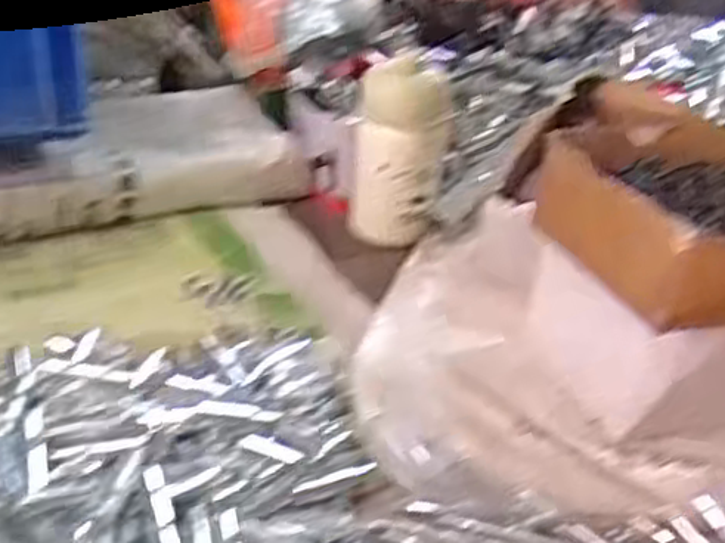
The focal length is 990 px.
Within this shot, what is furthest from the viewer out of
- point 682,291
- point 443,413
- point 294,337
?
point 294,337

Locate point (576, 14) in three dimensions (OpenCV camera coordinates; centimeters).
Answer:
(26.8, -32.3, 124.5)

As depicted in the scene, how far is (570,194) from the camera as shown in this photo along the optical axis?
566 millimetres

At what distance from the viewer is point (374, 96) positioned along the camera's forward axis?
2.473 ft

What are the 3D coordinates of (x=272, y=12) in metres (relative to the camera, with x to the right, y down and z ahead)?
(-0.082, -0.235, 0.899)

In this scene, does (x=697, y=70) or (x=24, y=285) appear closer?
(x=24, y=285)

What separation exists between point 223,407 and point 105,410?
61mm

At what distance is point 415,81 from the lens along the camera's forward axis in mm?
735

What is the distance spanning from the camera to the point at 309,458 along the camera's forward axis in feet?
1.705

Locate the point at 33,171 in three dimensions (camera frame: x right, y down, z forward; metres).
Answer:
(-0.239, -0.072, 0.721)

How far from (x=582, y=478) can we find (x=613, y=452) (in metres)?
0.032

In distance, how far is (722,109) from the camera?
0.923 metres

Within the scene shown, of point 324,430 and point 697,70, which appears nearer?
point 324,430

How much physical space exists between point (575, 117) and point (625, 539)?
1.271 feet

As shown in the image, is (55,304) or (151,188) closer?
(55,304)

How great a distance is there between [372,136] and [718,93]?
35.8 centimetres

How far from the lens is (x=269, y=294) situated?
2.313 feet

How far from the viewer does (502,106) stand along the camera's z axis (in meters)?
0.878

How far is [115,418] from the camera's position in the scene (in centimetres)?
51.3

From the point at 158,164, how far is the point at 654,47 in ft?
2.021

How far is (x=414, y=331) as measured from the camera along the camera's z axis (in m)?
0.674

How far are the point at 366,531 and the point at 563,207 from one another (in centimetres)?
21.7

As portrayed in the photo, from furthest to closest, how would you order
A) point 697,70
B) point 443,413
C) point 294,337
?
1. point 697,70
2. point 294,337
3. point 443,413
